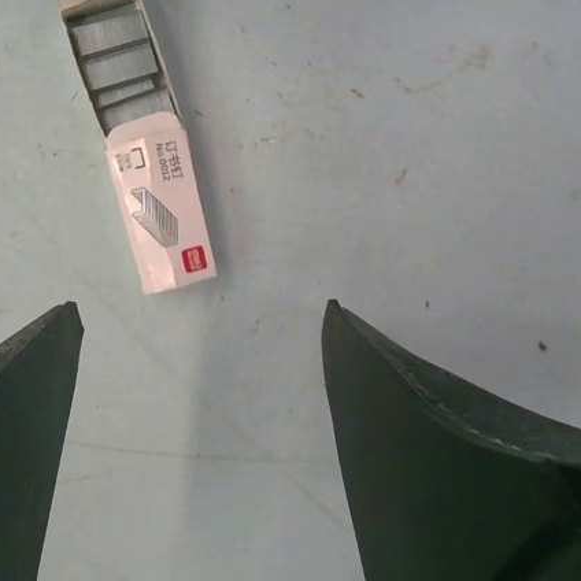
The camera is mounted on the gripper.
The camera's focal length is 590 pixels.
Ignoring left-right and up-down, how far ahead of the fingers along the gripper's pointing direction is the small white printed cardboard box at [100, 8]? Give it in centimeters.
12.3 cm
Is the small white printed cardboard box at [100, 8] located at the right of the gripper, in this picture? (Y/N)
N
